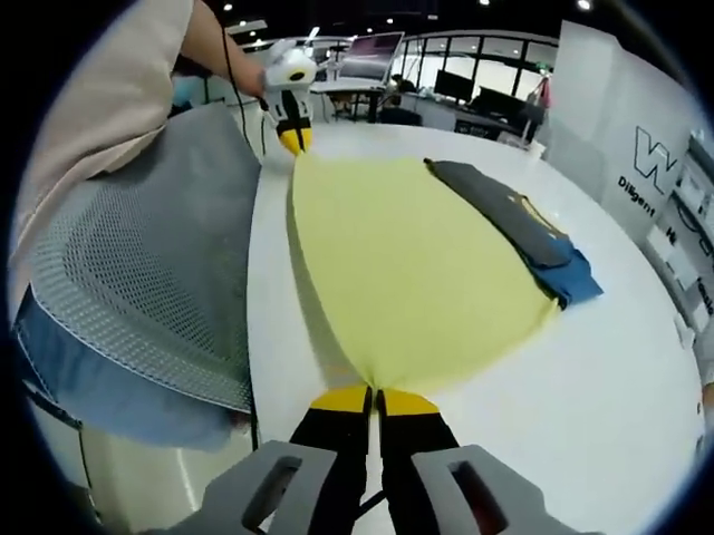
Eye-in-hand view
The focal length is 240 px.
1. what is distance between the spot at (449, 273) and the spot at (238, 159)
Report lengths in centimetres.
34.8 centimetres
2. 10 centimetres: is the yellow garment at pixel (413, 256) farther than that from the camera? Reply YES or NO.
YES
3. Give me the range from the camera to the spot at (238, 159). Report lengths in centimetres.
29.6 centimetres
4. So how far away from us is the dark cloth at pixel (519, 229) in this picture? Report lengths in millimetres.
296 millimetres
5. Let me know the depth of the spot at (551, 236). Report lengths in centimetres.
29.6 centimetres
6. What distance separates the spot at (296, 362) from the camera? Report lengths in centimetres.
16.0 centimetres
